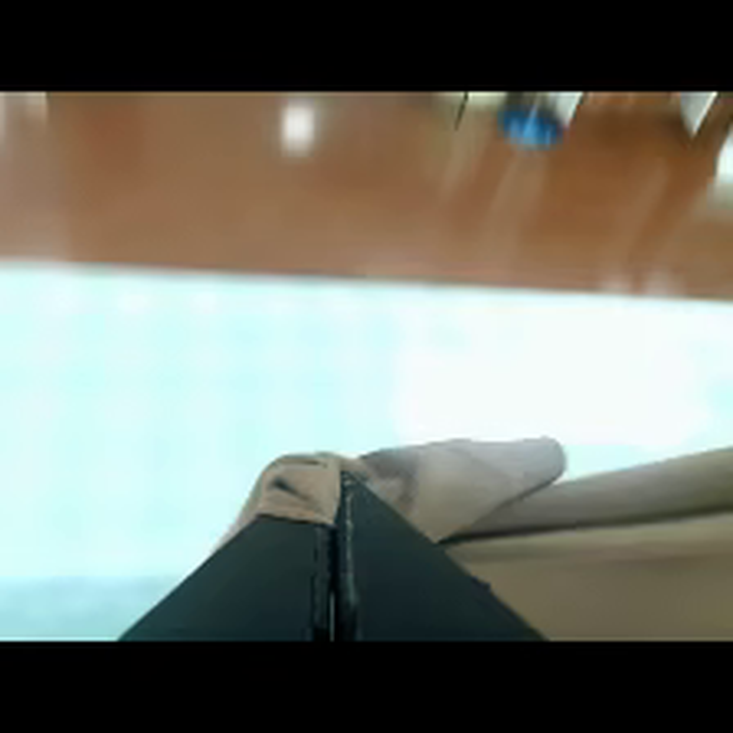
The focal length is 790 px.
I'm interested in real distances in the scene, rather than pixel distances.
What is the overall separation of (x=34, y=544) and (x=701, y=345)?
2.457ft

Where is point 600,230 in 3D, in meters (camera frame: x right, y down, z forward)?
(0.340, -0.196, 1.034)

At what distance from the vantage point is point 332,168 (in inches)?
40.44

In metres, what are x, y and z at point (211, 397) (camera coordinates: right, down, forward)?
(-0.124, 0.017, 0.747)

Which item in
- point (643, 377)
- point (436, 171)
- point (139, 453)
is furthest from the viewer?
point (436, 171)

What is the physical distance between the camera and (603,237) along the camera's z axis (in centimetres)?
102.8

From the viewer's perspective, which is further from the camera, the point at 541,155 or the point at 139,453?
the point at 541,155

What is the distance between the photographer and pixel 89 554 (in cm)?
62.1

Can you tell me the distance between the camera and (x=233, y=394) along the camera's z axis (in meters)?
0.755

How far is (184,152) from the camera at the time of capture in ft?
3.268

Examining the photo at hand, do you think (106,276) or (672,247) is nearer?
(106,276)

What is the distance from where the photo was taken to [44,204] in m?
0.889

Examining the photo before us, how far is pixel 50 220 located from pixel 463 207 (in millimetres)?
504

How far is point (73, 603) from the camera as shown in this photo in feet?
1.949

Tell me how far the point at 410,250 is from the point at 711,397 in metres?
0.377

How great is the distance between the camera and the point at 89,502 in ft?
2.138

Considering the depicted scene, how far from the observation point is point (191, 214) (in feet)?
3.017

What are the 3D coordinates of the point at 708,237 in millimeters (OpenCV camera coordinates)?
(498, -193, 1067)

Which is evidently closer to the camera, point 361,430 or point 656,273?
point 361,430

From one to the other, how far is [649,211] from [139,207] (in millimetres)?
684

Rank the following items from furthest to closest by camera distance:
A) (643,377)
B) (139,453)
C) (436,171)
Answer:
(436,171) > (643,377) > (139,453)

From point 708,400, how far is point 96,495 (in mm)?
645

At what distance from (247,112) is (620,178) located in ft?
1.763
